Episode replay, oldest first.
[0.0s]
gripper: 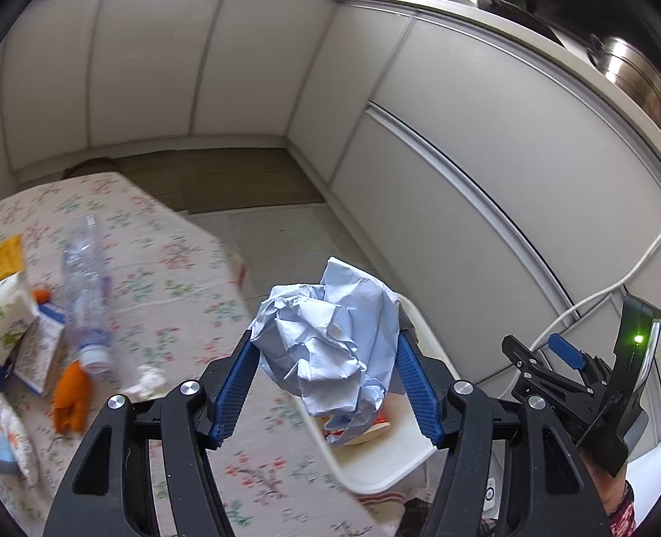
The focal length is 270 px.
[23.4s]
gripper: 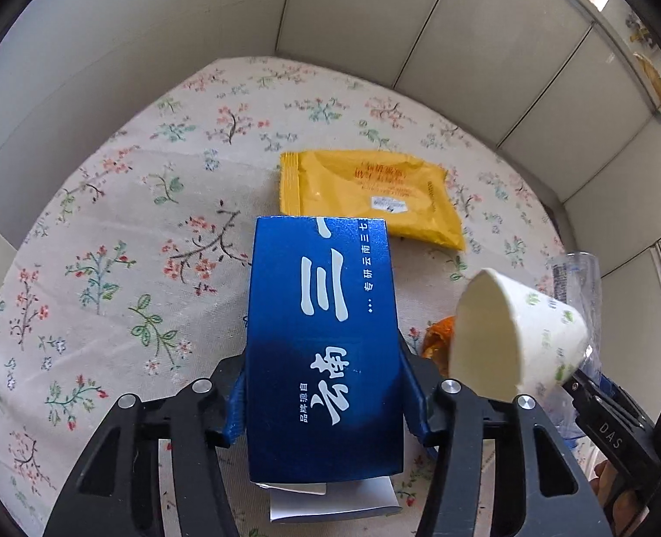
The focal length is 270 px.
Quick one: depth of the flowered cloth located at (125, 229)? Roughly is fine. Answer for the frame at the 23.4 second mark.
0.13 m
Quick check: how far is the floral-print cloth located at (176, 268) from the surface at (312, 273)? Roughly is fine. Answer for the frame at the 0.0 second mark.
0.45 m
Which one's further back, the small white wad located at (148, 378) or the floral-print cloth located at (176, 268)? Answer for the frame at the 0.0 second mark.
the floral-print cloth
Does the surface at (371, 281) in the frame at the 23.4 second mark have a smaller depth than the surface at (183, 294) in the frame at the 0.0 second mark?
yes
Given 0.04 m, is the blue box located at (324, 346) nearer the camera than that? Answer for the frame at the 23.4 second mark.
no
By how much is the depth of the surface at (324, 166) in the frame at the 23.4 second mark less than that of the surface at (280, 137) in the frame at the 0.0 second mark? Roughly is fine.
0.86 m
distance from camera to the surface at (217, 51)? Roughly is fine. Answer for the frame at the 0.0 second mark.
0.59 m
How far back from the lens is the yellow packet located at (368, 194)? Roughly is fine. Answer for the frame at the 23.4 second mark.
0.16 m
